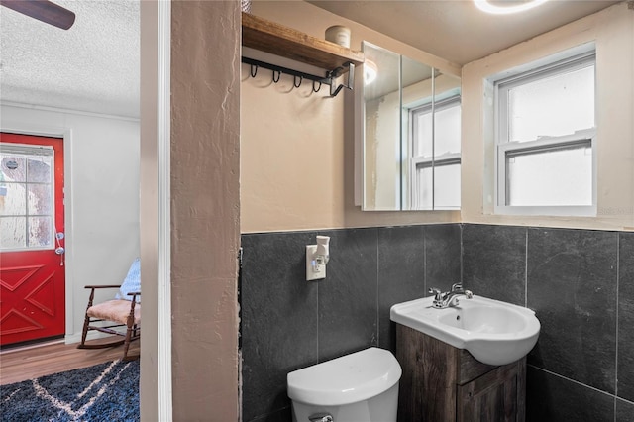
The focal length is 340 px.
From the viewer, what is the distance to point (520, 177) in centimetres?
181

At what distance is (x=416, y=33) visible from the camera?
1.61 meters

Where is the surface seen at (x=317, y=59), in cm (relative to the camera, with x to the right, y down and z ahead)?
(0, -59, 133)

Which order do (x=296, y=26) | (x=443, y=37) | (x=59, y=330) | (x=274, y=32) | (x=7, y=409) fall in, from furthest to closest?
(x=59, y=330), (x=7, y=409), (x=443, y=37), (x=296, y=26), (x=274, y=32)

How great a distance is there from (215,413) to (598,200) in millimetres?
1706

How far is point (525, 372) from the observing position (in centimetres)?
161

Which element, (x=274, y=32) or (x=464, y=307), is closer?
(x=274, y=32)

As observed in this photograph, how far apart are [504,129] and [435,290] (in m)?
0.97

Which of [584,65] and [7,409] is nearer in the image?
[584,65]

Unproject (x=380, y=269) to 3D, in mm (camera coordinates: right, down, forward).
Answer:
(300, 276, 1591)

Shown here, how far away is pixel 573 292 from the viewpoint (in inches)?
60.0

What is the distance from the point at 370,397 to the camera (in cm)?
120

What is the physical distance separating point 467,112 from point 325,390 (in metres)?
1.62

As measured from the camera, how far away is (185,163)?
450 mm

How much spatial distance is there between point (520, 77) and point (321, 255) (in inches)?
56.9

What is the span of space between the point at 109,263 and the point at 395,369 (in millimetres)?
3068

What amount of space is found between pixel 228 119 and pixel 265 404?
3.83 feet

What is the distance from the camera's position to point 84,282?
3219 millimetres

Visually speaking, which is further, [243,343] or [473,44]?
[473,44]

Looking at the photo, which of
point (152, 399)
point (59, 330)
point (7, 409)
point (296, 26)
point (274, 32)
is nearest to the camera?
point (152, 399)

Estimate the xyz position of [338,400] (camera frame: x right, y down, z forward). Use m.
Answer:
(0.07, 0.65, 1.16)

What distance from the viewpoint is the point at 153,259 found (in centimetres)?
48

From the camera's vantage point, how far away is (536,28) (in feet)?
5.18
